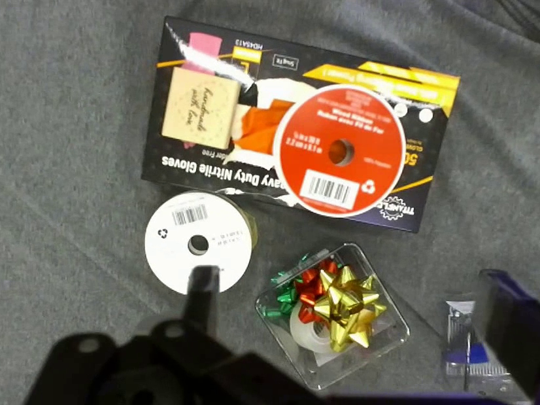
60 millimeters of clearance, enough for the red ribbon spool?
no
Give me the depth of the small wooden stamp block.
~365 millimeters
